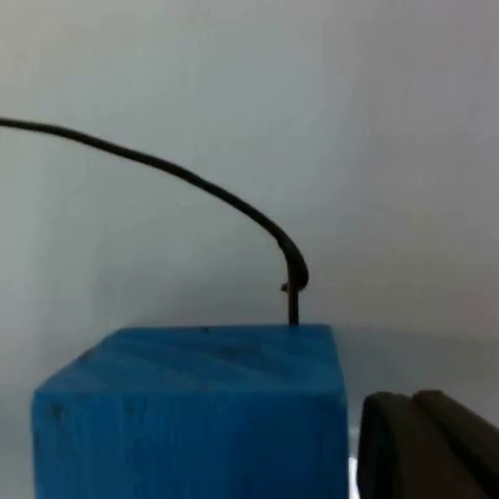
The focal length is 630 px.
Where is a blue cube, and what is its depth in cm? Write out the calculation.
Pixel: (191, 410)
Opposite edges: (32, 412), (346, 412)
Span in the image = 346 - 32 = 314 px
Physical span: about 4.9 cm
Distance = focal length * physical span / span in the image = 630 * 4.9 / 314 = 9.8 cm
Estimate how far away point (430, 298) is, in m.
0.136
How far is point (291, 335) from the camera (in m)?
0.133
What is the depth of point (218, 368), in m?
0.112
